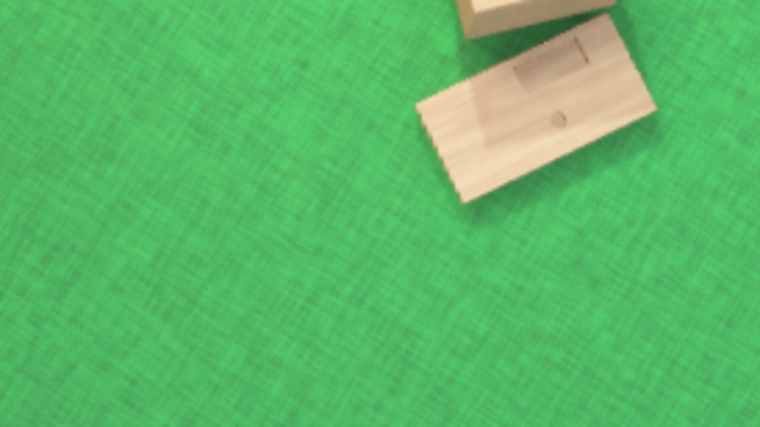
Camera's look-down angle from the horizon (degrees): 88°
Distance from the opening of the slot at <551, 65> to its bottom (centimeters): 0.6 cm
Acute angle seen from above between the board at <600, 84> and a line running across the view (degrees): 26°
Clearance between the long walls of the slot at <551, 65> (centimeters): 1.7 cm
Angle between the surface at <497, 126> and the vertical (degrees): 90°
